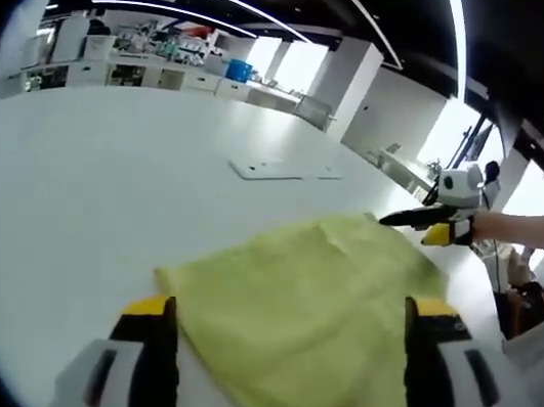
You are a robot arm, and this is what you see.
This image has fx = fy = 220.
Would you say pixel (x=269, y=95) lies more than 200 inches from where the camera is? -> no
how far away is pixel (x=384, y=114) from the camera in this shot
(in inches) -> Estimated at 171.7 inches.
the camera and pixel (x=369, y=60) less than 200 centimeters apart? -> no
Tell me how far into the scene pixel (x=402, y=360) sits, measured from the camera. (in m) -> Looks like 0.127 meters.
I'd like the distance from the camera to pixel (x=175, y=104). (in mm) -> Roughly 487 millimeters.
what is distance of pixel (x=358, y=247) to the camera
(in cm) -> 26.1 centimeters, roughly.
